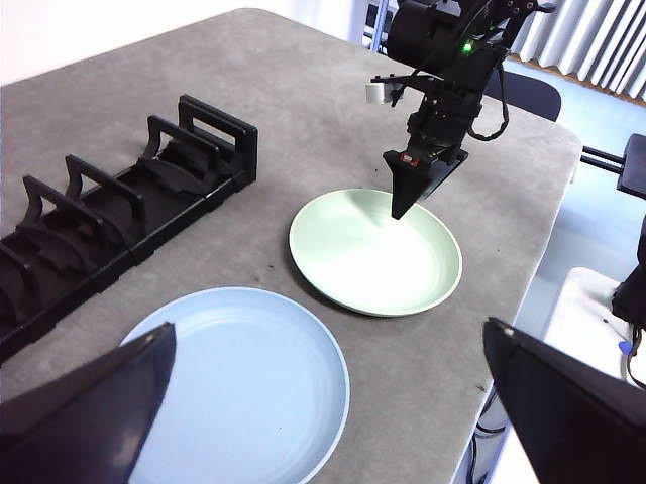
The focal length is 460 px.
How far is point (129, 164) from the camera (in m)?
0.604
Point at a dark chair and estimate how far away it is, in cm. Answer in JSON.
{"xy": [530, 96], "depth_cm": 163.8}
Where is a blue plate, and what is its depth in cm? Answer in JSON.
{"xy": [243, 383], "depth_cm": 40.5}
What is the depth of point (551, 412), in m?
0.101
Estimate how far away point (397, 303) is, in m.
0.496
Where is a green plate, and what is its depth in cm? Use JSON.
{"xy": [353, 262], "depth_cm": 52.8}
